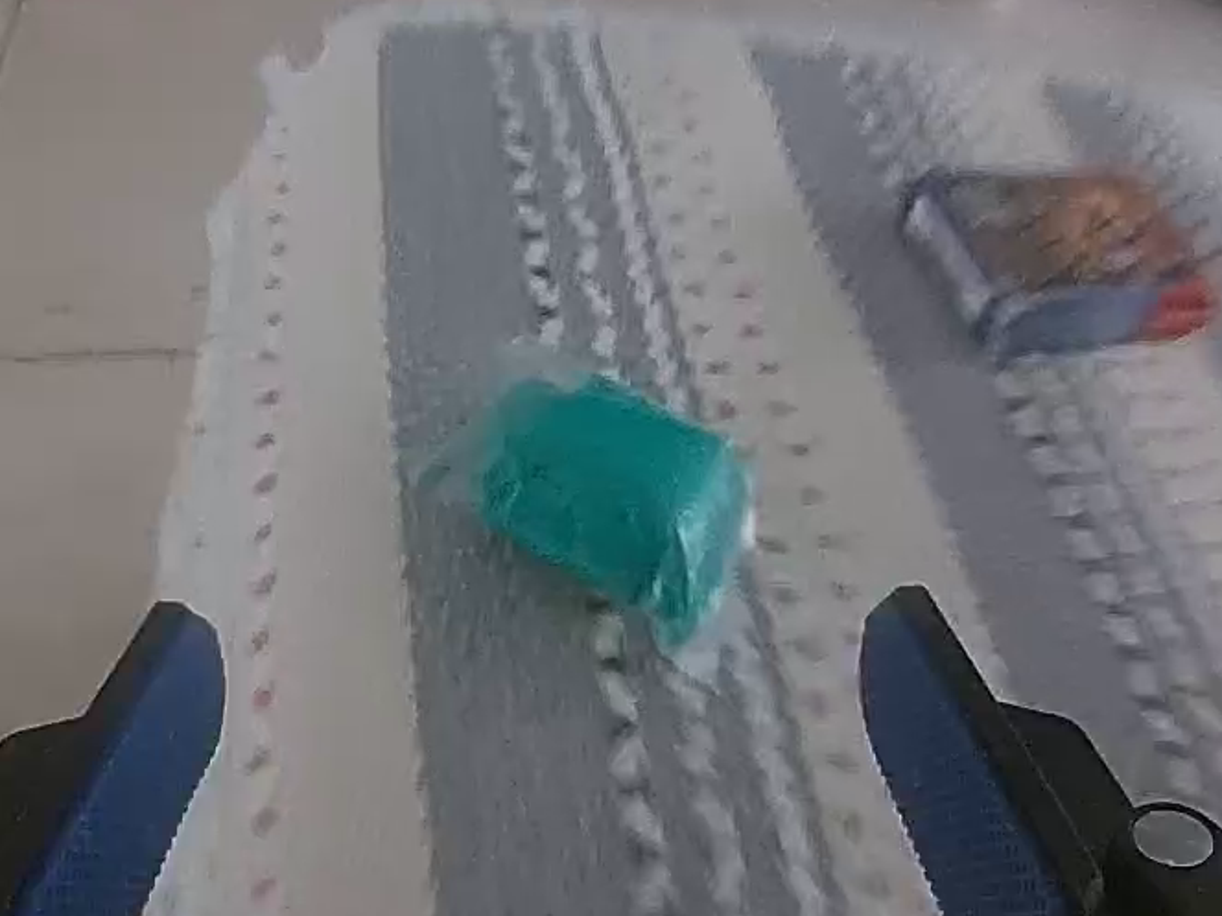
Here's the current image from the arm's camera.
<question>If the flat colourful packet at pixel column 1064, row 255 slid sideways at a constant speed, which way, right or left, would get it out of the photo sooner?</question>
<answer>Right.</answer>
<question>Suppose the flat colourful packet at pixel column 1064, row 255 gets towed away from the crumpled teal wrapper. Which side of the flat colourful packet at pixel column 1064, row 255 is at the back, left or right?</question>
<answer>Left.</answer>
